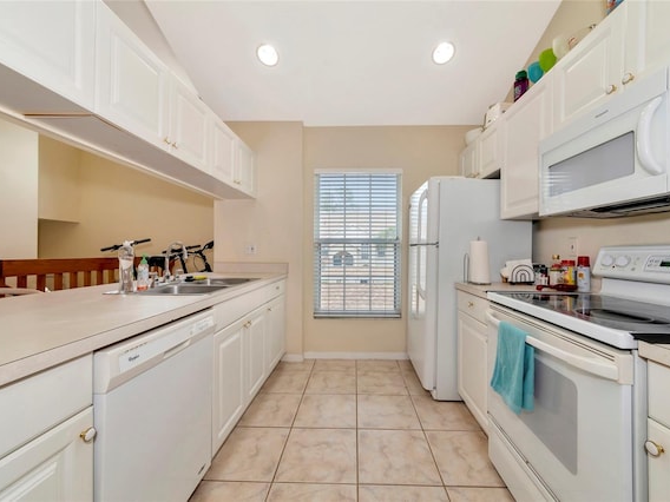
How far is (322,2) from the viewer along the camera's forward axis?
6.89ft

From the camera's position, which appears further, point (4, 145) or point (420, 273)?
point (4, 145)

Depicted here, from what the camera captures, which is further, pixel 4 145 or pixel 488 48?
pixel 4 145

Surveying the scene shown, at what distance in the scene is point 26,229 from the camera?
3043 millimetres

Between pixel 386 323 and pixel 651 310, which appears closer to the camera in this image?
pixel 651 310

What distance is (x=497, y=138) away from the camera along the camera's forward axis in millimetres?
2168

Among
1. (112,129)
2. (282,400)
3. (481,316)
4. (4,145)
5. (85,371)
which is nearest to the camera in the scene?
(85,371)

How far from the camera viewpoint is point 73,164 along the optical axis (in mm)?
3842

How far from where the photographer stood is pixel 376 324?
121 inches

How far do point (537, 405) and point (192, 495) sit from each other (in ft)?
5.23

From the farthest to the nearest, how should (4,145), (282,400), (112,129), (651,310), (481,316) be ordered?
(4,145)
(282,400)
(481,316)
(112,129)
(651,310)

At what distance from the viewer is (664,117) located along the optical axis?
0.91 m

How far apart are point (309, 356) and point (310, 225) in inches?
55.1

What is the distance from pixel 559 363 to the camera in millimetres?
992

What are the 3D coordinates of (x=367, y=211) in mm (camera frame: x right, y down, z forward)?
(355, -425, 3088)

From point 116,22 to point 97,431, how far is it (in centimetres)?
161

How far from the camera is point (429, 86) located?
8.57 feet

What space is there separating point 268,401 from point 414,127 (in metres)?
2.91

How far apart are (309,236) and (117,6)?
225cm

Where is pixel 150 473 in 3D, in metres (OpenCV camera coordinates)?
(-0.62, 0.75, 0.99)

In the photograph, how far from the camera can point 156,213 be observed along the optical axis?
12.1 feet

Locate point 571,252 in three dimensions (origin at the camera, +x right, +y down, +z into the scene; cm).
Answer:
(156, 1, 184)

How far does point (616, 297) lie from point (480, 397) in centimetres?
91
